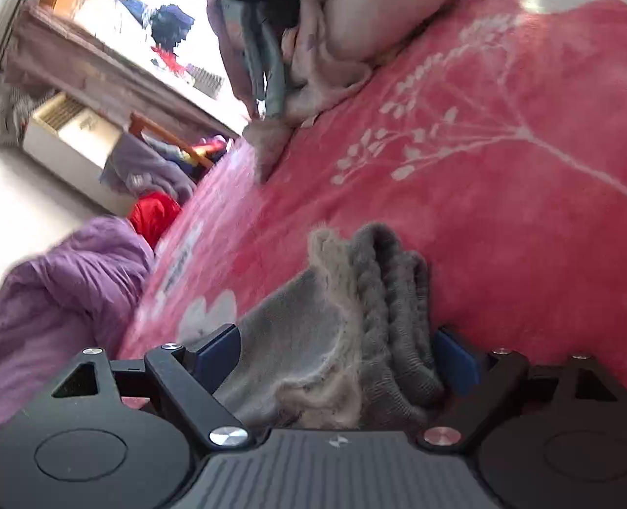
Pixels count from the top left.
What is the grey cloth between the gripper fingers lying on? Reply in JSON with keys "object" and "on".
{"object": "grey cloth", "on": "bed"}
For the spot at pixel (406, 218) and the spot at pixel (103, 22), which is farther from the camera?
The spot at pixel (103, 22)
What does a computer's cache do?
A cache keeps frequently used data close at hand so it can be reached faster.
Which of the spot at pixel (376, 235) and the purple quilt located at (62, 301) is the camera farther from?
The purple quilt located at (62, 301)
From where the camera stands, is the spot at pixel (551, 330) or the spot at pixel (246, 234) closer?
The spot at pixel (551, 330)
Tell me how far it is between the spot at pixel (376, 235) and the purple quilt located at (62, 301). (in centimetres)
102.7 cm
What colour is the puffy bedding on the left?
Purple
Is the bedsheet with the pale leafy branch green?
No, the sheet with the pale leafy branch is red or pinkish-red.
